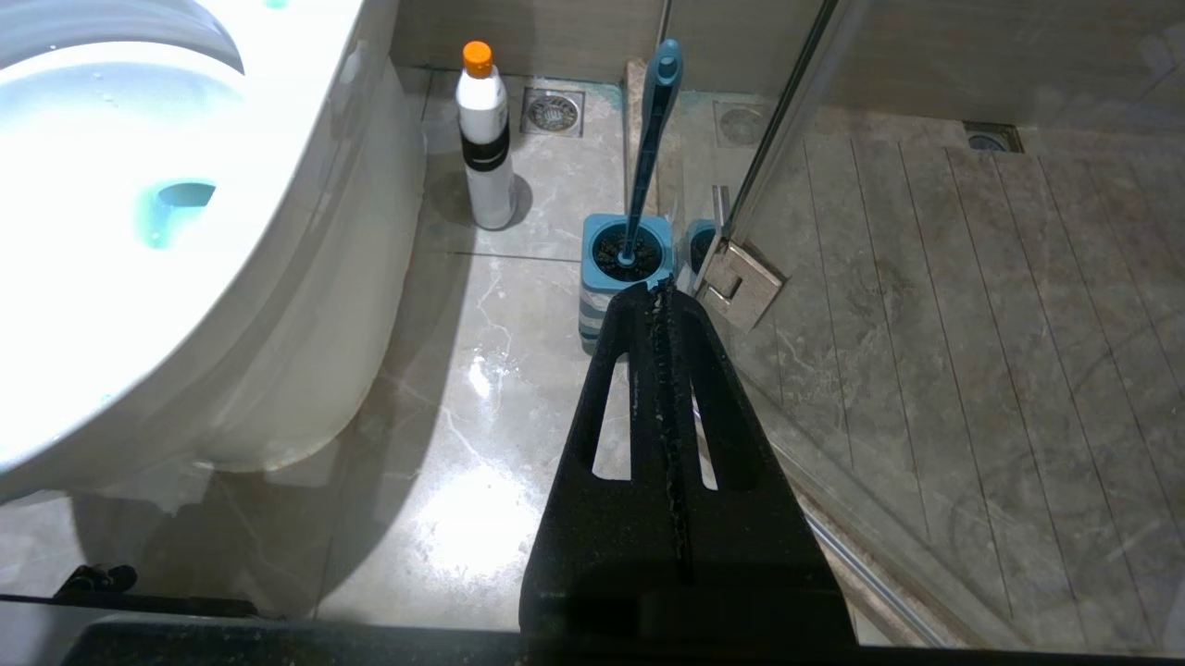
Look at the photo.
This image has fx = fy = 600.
[request] Between the toilet bowl at pixel (x=211, y=141) and the image centre, which has the smaller pixel x-coordinate, the object or the centre?
(A) the object
(B) the centre
[reply] A
[request] If the camera may only move in a straight line, which of the square floor drain or the cleaner is the shorter trip to bump?
(A) the cleaner
(B) the square floor drain
[reply] A
